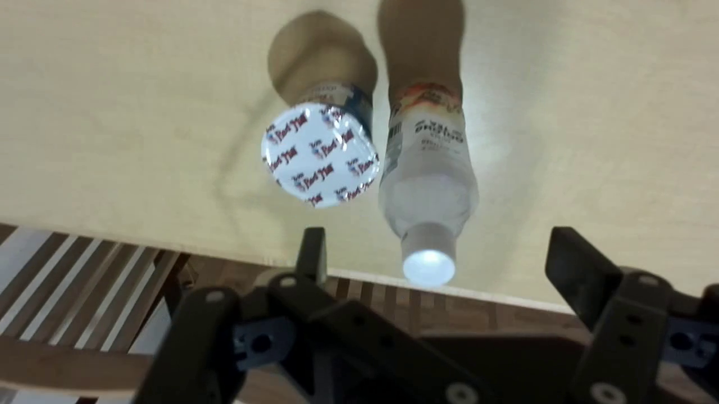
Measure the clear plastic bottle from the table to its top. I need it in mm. Around 209 millimeters.
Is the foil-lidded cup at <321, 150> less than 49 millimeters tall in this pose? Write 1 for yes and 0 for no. 0
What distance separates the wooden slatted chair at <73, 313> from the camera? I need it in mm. Around 692 millimeters.
